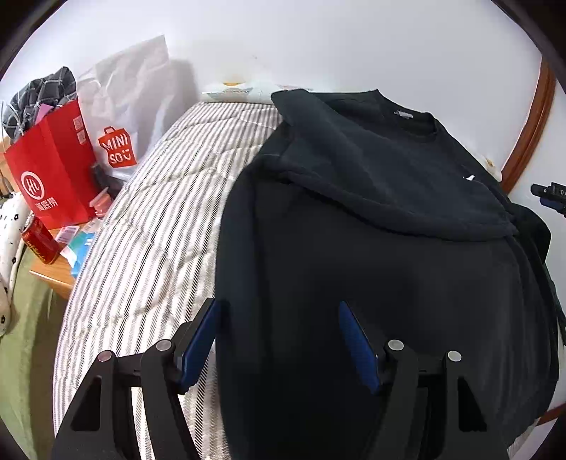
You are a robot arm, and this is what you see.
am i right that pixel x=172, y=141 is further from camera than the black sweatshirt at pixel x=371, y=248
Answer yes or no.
Yes
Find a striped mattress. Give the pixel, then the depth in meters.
x=148, y=226, 0.166 meters
